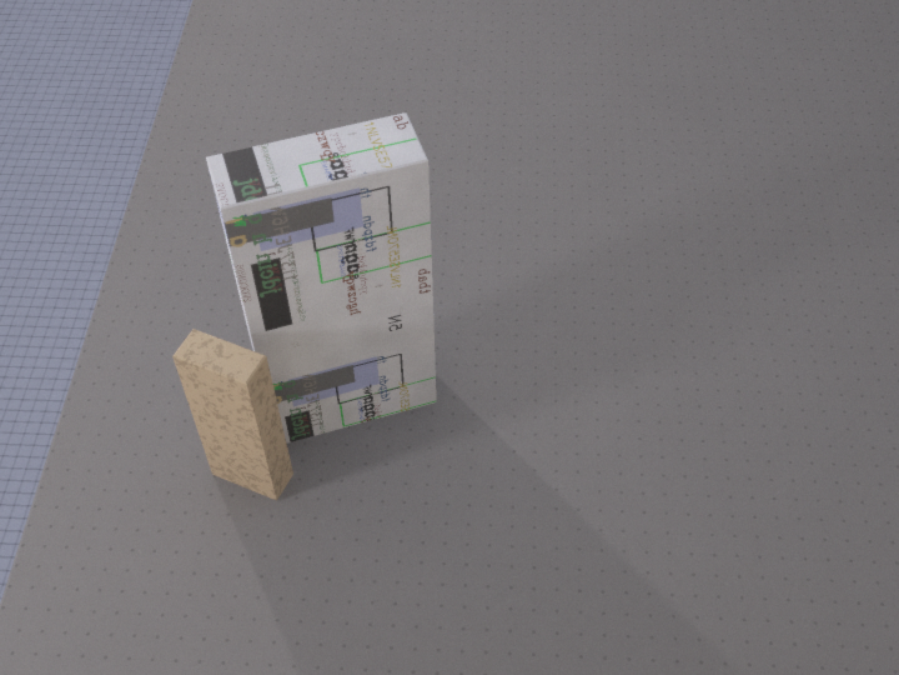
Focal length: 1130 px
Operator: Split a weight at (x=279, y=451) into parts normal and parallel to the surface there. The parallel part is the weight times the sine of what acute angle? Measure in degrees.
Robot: 90 degrees.
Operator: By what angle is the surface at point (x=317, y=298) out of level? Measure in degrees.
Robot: 90 degrees.
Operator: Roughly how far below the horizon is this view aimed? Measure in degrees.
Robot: 52 degrees.
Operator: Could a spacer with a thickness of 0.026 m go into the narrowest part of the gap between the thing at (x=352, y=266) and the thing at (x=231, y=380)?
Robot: No.
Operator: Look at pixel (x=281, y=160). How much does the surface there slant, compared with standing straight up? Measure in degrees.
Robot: 90 degrees.
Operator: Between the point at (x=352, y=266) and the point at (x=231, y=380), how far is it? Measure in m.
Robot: 0.076 m.
